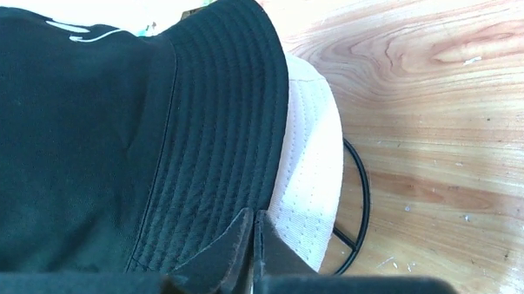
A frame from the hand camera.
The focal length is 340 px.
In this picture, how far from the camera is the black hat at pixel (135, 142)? ~15.7 cm
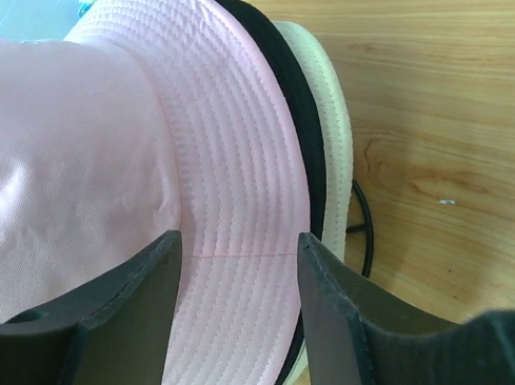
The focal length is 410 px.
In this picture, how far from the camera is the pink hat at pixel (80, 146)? ~15.6 cm
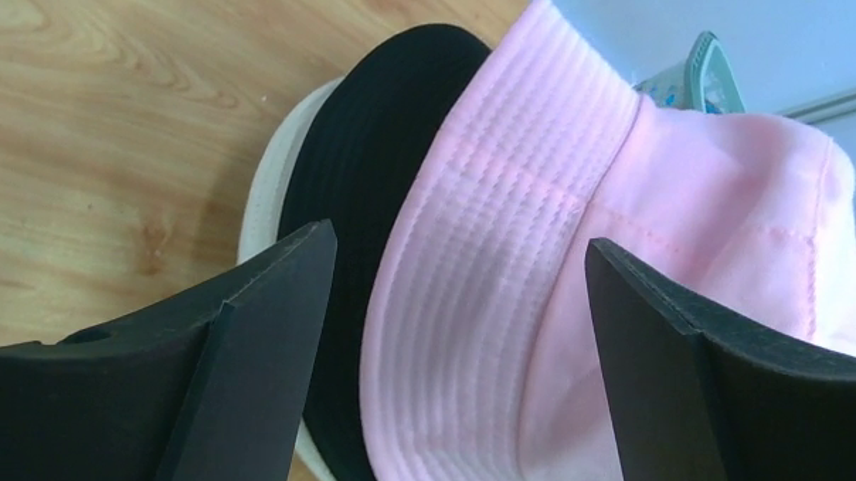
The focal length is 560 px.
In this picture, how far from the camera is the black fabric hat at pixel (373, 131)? ~23.4 cm
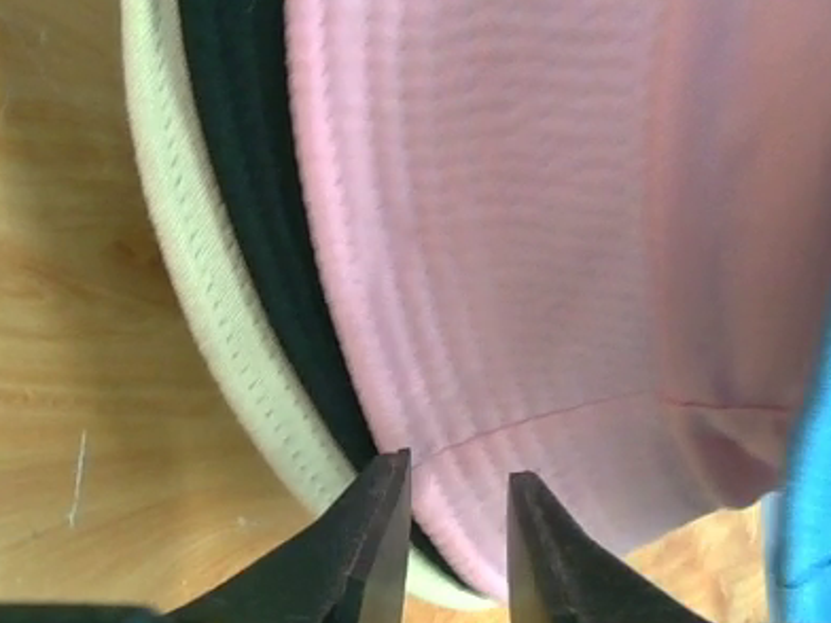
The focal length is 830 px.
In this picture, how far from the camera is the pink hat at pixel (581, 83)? ~13.1 cm
